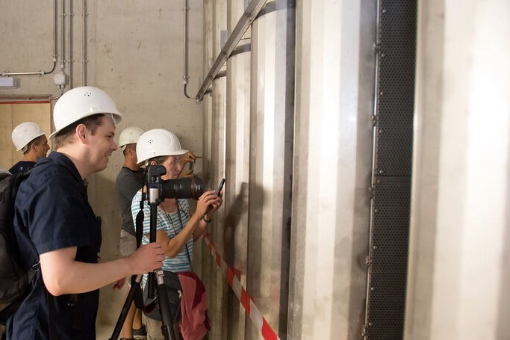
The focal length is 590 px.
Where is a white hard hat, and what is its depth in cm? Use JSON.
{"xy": [82, 107], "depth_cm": 230.1}
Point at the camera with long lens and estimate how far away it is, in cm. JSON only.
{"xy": [171, 186], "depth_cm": 259.4}
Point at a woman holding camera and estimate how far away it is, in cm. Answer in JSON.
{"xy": [175, 263], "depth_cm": 321.4}
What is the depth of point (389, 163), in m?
1.629
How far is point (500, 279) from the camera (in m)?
1.149
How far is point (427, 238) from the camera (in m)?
1.252
